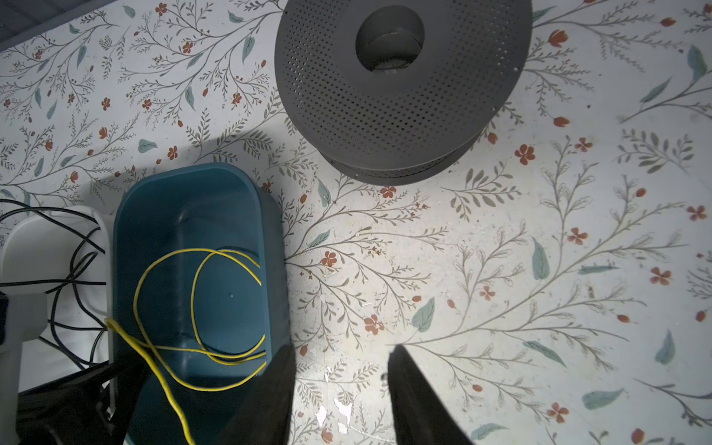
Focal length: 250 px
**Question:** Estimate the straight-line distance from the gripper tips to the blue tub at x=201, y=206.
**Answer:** Around 27.3cm.

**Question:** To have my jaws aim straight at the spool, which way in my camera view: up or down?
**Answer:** Up.

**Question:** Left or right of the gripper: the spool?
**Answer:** Right.

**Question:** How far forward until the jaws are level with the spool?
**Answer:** Around 16.0cm.

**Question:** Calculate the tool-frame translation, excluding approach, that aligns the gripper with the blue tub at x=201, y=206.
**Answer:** Left: 16.6cm / down: 3.7cm.

